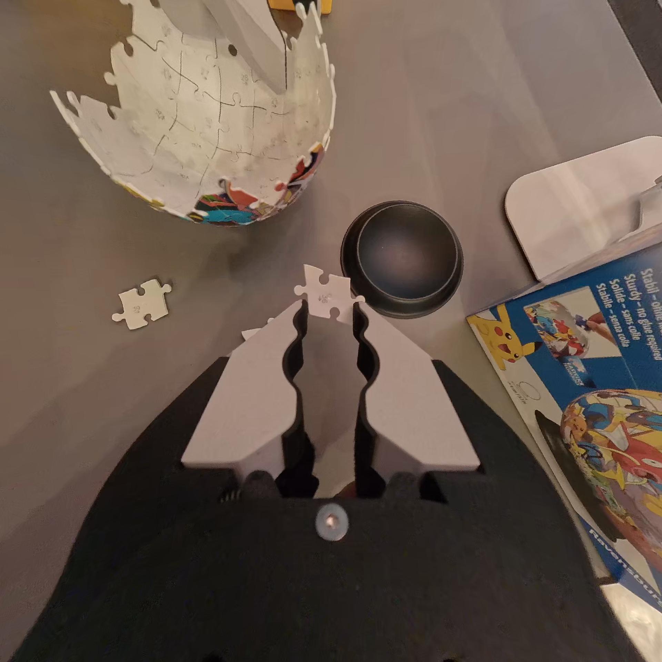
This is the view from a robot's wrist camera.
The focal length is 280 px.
Please report the distance between the lens and the spot at pixel (212,240). Report lengths in metres. Just the number. 0.20
What is the distance between the camera and the spot at pixel (16,576) (metres)? Just the number. 0.16
Can you see whether the spot at pixel (216,199) or the spot at pixel (596,50) is farther from the camera? spot at pixel (596,50)
How far is the spot at pixel (390,65) from me, looking through this camera (metres)? Just the number. 0.23
Hey, which is nearer the camera, the spot at pixel (556,60) or the spot at pixel (268,415)? spot at pixel (268,415)
